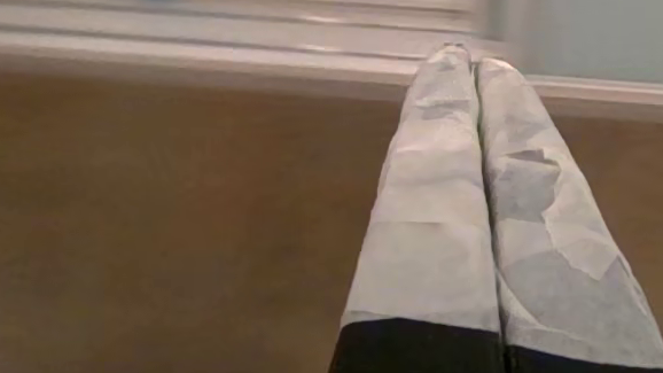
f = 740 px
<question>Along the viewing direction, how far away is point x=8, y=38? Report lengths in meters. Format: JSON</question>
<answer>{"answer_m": 1.034}</answer>
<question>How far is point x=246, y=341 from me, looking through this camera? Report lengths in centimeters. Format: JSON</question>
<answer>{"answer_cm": 93.2}</answer>
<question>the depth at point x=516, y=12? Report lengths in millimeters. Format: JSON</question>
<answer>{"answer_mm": 741}</answer>
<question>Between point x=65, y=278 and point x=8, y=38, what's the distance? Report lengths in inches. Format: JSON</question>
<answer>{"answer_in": 13.4}</answer>
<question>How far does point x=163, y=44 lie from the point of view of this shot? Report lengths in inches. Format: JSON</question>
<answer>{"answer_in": 39.1}</answer>
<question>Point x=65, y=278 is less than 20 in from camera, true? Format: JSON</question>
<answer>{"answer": false}</answer>
